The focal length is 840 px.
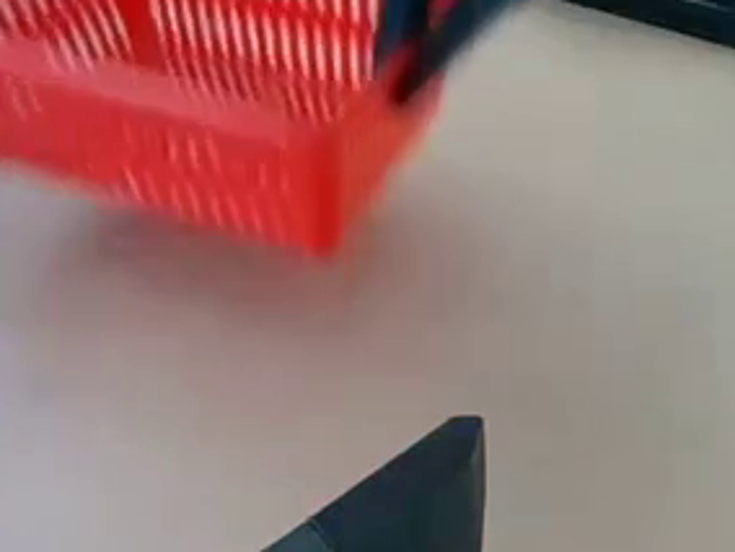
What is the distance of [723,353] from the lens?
0.32 metres

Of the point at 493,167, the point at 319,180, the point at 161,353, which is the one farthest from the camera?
the point at 493,167

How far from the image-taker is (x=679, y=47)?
465mm

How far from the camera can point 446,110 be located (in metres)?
0.43

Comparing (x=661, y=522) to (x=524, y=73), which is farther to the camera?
(x=524, y=73)

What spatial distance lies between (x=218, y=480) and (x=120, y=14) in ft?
0.62

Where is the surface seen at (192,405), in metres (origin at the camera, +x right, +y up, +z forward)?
(-0.057, -0.044, 0.304)

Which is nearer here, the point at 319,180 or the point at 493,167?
the point at 319,180

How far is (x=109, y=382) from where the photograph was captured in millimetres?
310

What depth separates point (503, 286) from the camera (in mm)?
352

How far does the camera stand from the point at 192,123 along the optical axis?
0.26 m

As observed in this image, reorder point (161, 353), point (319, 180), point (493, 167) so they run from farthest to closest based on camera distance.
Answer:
point (493, 167)
point (161, 353)
point (319, 180)

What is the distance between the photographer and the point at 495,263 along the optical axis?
36.1 cm

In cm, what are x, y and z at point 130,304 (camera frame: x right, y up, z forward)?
(-8.5, -1.1, 33.9)

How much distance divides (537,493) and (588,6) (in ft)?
1.09

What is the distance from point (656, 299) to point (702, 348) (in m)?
0.03

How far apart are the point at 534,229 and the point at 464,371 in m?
0.09

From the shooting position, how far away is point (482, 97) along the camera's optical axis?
1.439 ft

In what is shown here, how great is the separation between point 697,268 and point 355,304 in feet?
0.48

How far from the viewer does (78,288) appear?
34.3 centimetres

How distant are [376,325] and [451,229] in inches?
2.54

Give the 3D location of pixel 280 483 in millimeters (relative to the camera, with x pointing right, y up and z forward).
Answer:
(-27, -67, 282)

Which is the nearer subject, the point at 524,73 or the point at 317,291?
the point at 317,291
